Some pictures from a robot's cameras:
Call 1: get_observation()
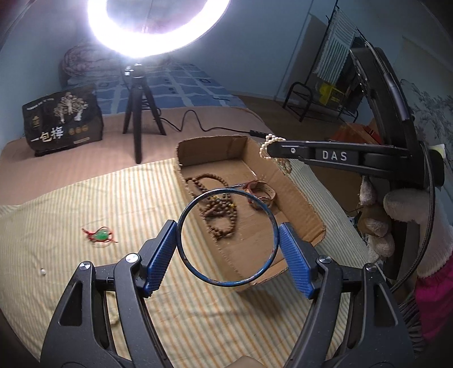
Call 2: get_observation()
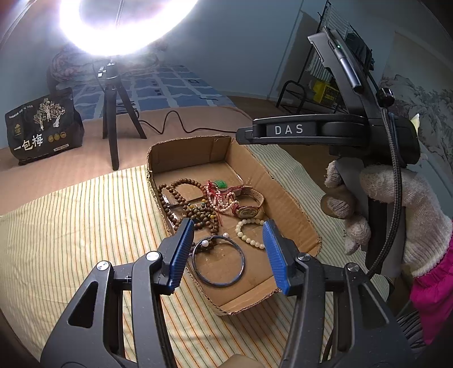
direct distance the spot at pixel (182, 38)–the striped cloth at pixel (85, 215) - 155 centimetres
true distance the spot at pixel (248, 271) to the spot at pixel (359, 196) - 17 centimetres
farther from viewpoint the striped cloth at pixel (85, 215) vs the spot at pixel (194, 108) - the spot at pixel (194, 108)
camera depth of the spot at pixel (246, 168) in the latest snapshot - 32 centimetres
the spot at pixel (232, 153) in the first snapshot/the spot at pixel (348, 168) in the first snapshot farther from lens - the spot at pixel (232, 153) in the first snapshot
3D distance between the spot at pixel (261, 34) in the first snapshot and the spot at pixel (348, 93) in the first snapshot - 136 centimetres
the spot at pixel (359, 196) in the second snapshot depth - 10 centimetres
